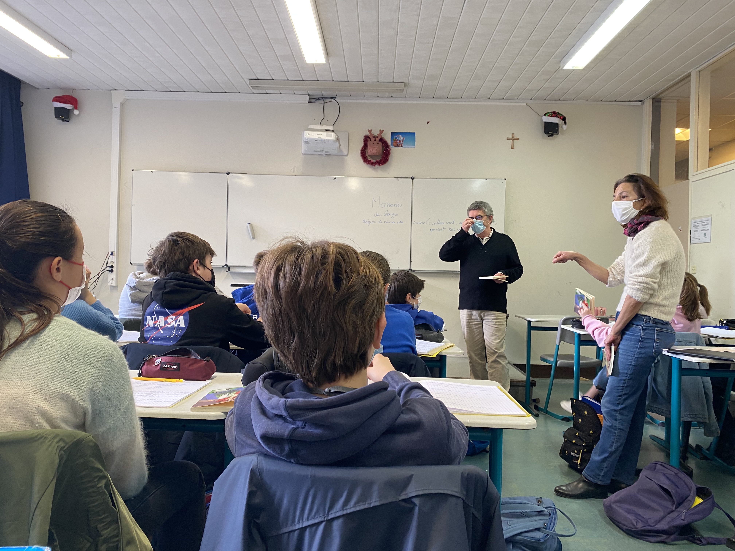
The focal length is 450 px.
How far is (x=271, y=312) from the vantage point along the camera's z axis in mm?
795

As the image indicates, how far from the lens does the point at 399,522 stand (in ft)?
2.04

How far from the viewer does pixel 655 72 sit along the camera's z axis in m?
3.85

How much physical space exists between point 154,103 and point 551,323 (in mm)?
4334

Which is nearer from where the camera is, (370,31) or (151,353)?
(151,353)

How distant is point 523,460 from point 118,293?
158 inches

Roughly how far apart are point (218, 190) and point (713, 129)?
450 cm

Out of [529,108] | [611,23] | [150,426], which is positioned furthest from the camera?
[529,108]

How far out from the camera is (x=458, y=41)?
11.0 feet

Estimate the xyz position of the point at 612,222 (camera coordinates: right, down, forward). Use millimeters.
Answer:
(2436, -529, 4520)

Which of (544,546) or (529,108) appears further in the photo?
(529,108)

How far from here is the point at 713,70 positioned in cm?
373

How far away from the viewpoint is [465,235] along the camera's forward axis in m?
3.68

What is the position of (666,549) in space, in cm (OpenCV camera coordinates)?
(114, 104, 173)

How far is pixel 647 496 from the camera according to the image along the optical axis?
190cm

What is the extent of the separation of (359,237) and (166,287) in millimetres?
2857

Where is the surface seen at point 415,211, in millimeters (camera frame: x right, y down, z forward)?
(473, -633, 4512)

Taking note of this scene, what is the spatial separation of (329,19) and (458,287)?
2.59 metres

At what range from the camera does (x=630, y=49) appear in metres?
3.46

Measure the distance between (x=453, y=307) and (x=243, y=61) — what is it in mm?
2925

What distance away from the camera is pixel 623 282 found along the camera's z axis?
2.83 meters

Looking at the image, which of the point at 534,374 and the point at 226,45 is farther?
the point at 534,374

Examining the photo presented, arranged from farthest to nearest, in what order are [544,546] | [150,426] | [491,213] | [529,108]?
[529,108] > [491,213] > [544,546] > [150,426]
